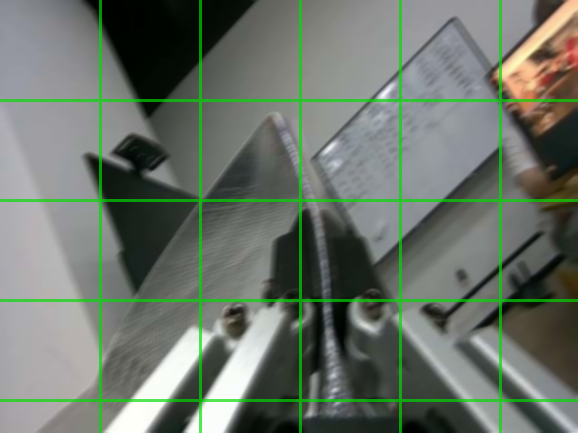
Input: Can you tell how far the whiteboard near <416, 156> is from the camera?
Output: 237 centimetres.
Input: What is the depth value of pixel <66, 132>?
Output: 120 centimetres.
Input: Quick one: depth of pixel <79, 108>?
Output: 138 centimetres.
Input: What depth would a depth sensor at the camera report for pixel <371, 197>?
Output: 242 centimetres.
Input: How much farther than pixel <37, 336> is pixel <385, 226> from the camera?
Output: 151 centimetres.
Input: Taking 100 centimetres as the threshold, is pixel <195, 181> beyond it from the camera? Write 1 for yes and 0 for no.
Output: 1
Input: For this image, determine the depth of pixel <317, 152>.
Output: 261 centimetres.
